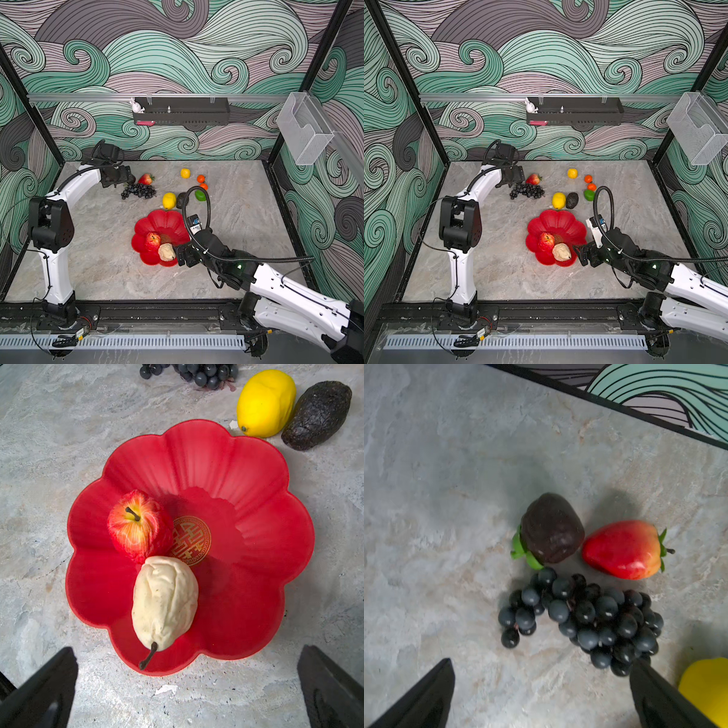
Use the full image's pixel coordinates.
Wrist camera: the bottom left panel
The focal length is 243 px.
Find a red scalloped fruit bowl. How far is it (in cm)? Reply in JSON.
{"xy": [243, 488], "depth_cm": 28.8}
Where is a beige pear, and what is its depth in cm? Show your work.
Location: (164, 600)
Endpoints: (131, 610), (193, 617)
Size in pixels = √((193 - 131)² + (617 - 610)²) = 62 px
True size ≈ 5.4 cm
Depth = focal length × true size / size in pixels = 243 × 5.4 / 62 = 21.2 cm
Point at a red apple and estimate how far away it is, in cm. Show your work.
Location: (138, 525)
Endpoints: (114, 505), (166, 552)
Size in pixels = √((166 - 114)² + (552 - 505)²) = 70 px
True size ≈ 7.0 cm
Depth = focal length × true size / size in pixels = 243 × 7.0 / 70 = 24.3 cm
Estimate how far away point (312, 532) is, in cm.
21.5
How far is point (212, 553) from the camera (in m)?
0.278
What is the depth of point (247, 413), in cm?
29.4
